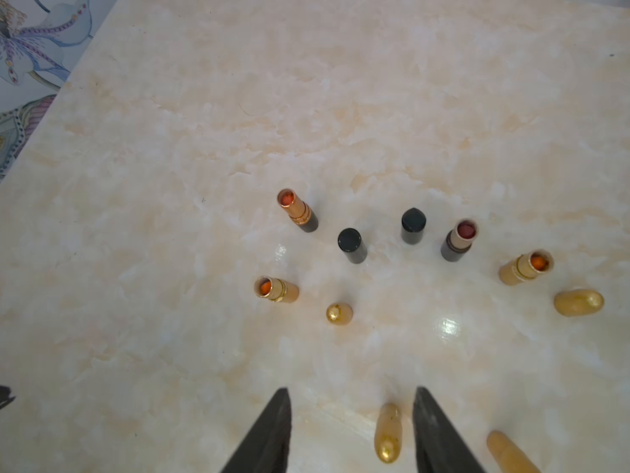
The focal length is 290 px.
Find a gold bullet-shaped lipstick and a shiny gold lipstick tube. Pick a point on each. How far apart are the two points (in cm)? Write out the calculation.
Gold bullet-shaped lipstick: at (299, 210), depth ≈ 25.3 cm
Shiny gold lipstick tube: at (531, 265), depth ≈ 21.0 cm
Difference in the image plane ≈ 18.4 cm
Depth difference = 25.3 - 21.0 = 4.3 cm
Distance = √(difference in the image plane² + depth difference²) = √(18.4² + 4.3²) = 18.9 cm
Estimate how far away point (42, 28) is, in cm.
40.0
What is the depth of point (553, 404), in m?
0.228
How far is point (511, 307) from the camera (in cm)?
25.1
